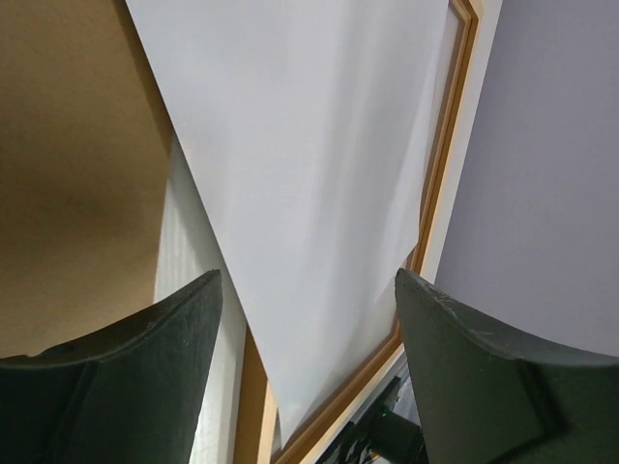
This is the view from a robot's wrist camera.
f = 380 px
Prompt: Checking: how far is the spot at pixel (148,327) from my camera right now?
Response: 3.5 in

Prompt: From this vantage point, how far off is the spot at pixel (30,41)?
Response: 3.8 in

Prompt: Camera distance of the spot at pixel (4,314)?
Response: 4.4 in

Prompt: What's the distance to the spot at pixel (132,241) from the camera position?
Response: 5.5 in

